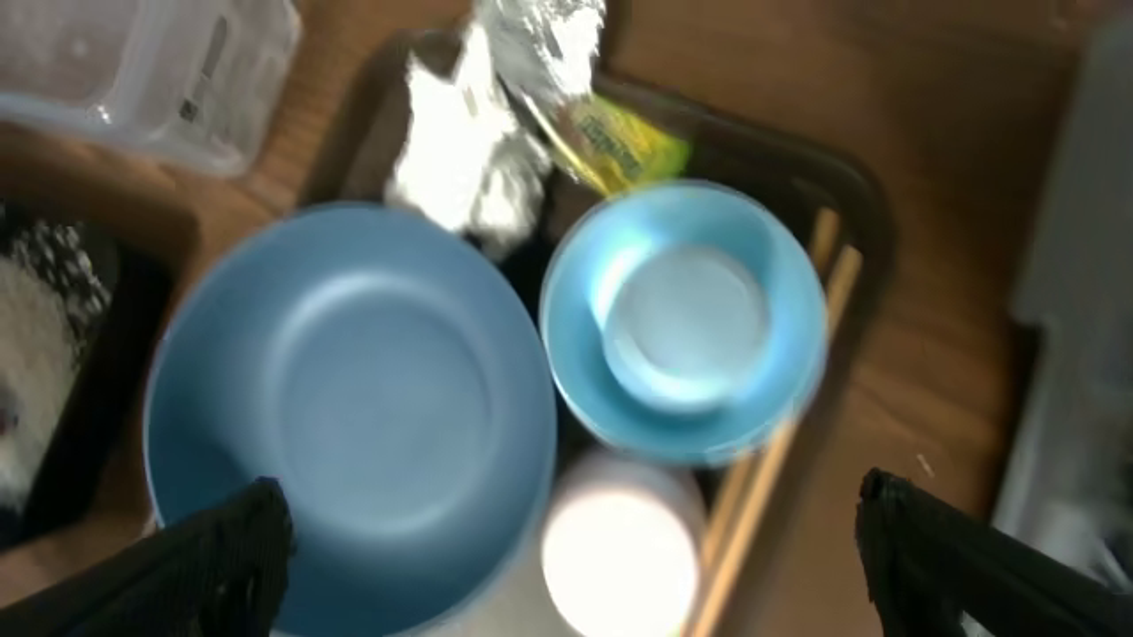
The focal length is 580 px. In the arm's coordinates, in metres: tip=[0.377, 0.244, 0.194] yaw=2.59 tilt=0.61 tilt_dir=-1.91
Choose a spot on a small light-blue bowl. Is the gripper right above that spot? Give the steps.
Small light-blue bowl: pixel (682, 319)
Spot straight below the gripper: (616, 454)
Gap right in the picture ≈ 0.027 m
Gap up in the picture ≈ 0.052 m
Picture right, in the arm's axes = (cos(yaw), sin(yaw)) = (cos(2.59), sin(2.59)) = (-0.852, 0.524)
Picture up, in the arm's axes = (-sin(yaw), cos(yaw)) = (-0.524, -0.852)
Move = gap right · picture right + gap up · picture up = 0.027 · (-0.852, 0.524) + 0.052 · (-0.524, -0.852) = (-0.050, -0.030) m
New position = tip + move = (0.377, 0.244) + (-0.050, -0.030) = (0.327, 0.214) m
Distance to move = √((-0.050)² + (-0.030)²) = 0.058 m
Lined up (within 0.02 m)? 0.058 ≥ 0.02, so no
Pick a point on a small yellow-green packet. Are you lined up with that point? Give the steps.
Small yellow-green packet: pixel (620, 138)
Spot straight below the gripper: (616, 454)
Gap right in the picture ≈ 0.002 m
Gap up in the picture ≈ 0.160 m
Picture right, in the arm's axes = (cos(yaw), sin(yaw)) = (cos(2.59), sin(2.59)) = (-0.852, 0.524)
Picture up, in the arm's axes = (-sin(yaw), cos(yaw)) = (-0.524, -0.852)
Move = gap right · picture right + gap up · picture up = 0.002 · (-0.852, 0.524) + 0.160 · (-0.524, -0.852) = (-0.086, -0.135) m
New position = tip + move = (0.377, 0.244) + (-0.086, -0.135) = (0.291, 0.109) m
Distance to move = √((-0.086)² + (-0.135)²) = 0.160 m
Lined up (within 0.02 m)? 0.160 ≥ 0.02, so no
